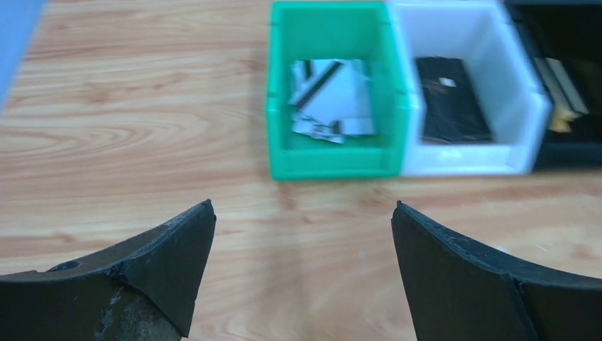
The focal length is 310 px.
Query: What depth would a depth sensor at the camera report for the point at [260, 261]?
a. 0.277 meters b. 0.516 meters c. 0.959 meters
Result: a
Query: Tell me how far it is between the point at [436, 69] and the point at [260, 261].
a. 0.185 meters b. 0.290 meters
Result: b
Query: What's the distance to the point at [578, 209] from the camera position?
a. 0.863 meters b. 0.606 meters c. 0.426 meters d. 0.299 meters
Result: d
Query: How far away does the point at [108, 101] sit from the point where this was shot?
a. 0.182 meters b. 1.357 meters c. 0.695 meters d. 0.355 meters
Result: d
